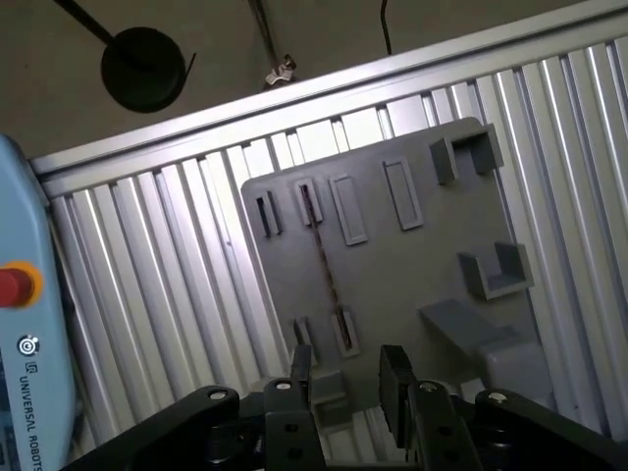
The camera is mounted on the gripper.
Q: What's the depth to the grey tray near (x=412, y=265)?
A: It's 12.8in away.
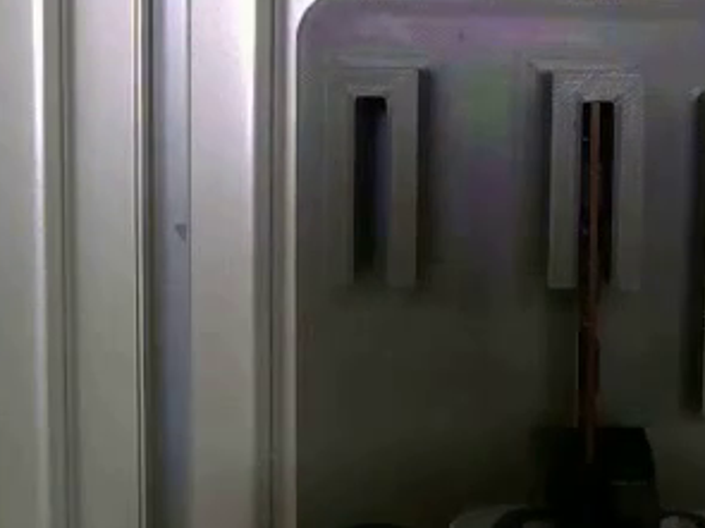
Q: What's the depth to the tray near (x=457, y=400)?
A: It's 6.9in away.
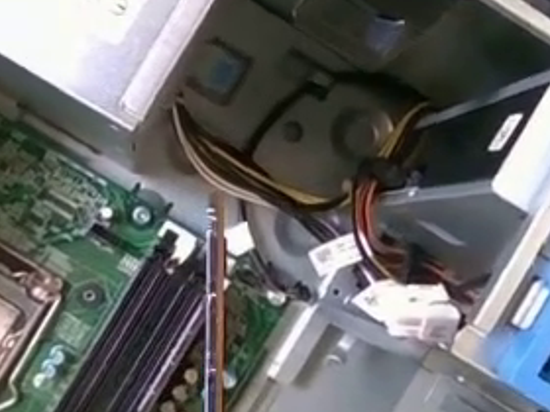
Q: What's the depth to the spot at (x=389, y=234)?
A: It's 14.3in away.
